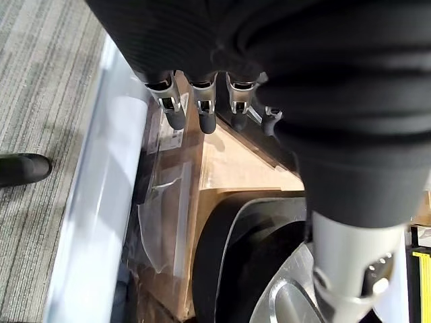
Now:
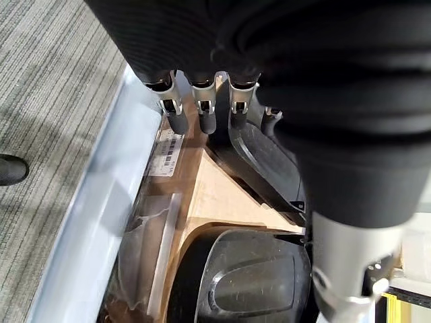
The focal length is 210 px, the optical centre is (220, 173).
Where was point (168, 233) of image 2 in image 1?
[183, 200]
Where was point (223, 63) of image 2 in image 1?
on the gripper
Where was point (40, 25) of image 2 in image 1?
[34, 22]
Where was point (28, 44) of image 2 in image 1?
[27, 43]
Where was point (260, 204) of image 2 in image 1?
[273, 167]
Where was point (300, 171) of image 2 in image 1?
on the gripper
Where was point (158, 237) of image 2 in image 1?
[175, 205]
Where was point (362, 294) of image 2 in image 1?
on the gripper
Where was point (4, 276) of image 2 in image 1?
[47, 264]
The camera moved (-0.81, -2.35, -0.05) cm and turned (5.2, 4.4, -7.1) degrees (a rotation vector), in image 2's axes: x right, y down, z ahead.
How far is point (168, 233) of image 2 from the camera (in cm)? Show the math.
Match in image 1: (183, 200)
Lens distortion: small
Corrected for the turn = (183, 200) rotated by (-5.2, -4.4, 7.1) degrees = (161, 214)
Disparity in y = 214 − 233 = -19 px
Pixels from centre = 214 − 173 = 41 px
Depth = (focal length × move down − pixels from centre × move ahead) / disparity = (210 × (-2.35) − 41 × (-0.05)) / (-19) = (-493.5 − (-2.05)) / (-19) = -491.45 / (-19) = 25.9 cm
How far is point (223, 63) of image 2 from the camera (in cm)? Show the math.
Match in image 1: it moves with the camera, so can't triangulate
Depth ≈ 7.7 cm
